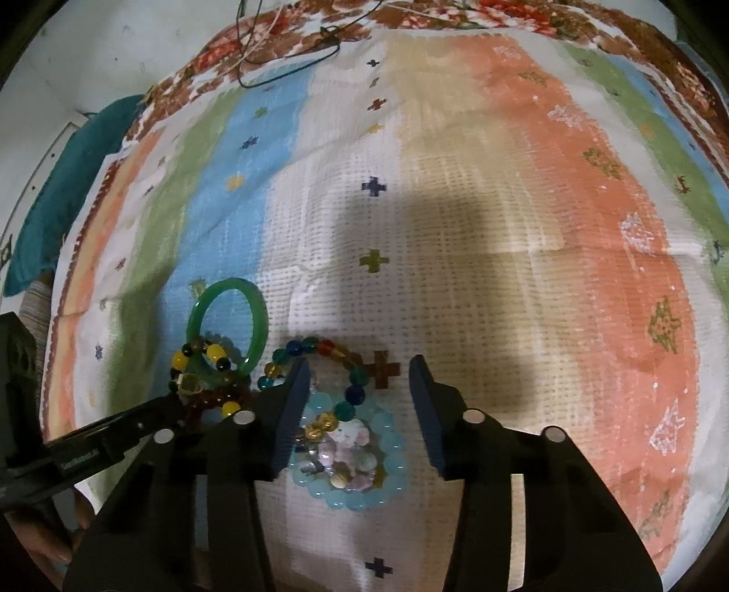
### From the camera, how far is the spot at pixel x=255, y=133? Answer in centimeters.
25.7 centimeters or so.

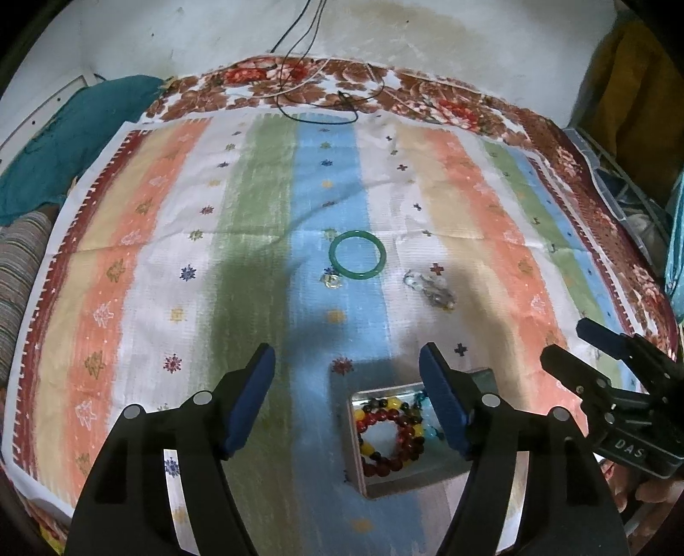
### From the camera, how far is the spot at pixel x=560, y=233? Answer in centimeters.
48.0 centimeters or so.

